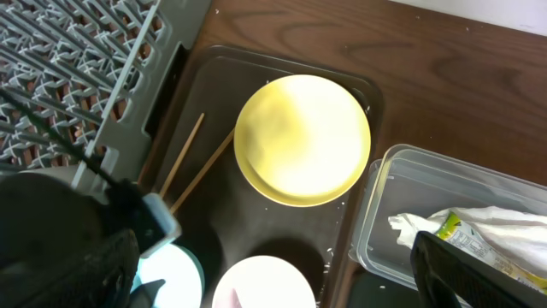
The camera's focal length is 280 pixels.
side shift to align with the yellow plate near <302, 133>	4.3 cm right
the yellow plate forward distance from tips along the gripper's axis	30.2 cm
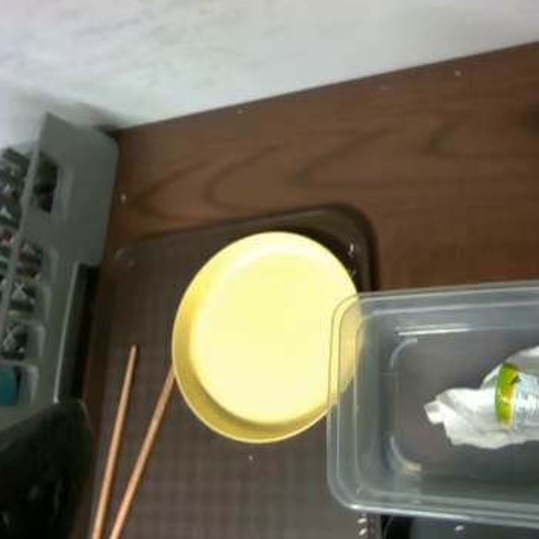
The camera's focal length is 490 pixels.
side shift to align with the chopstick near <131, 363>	19.9 cm left
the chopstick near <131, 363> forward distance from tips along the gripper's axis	33.3 cm
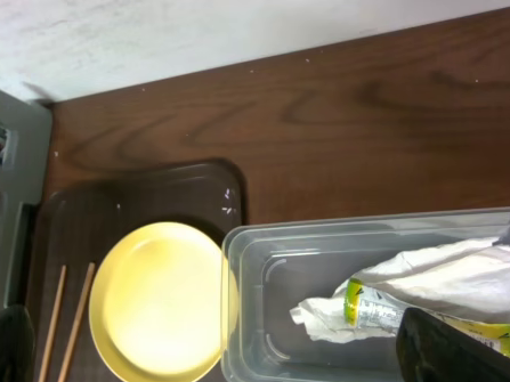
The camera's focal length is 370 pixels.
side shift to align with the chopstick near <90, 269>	15.8 cm left
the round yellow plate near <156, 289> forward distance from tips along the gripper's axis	28.8 cm
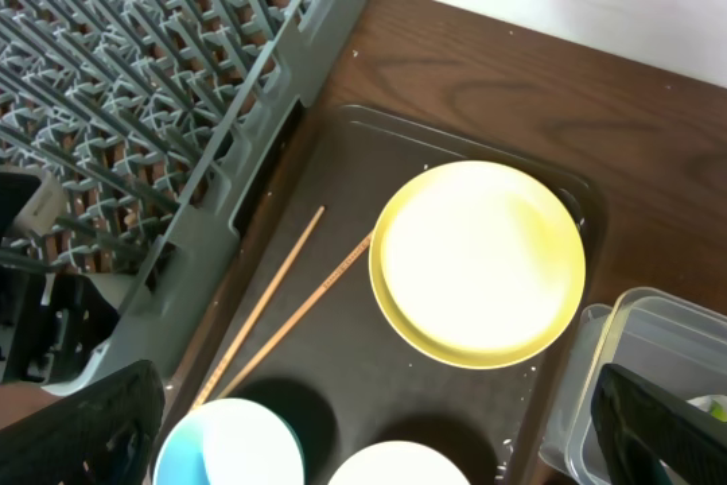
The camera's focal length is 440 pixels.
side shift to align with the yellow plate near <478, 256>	9.5 cm right
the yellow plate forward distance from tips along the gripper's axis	28.6 cm
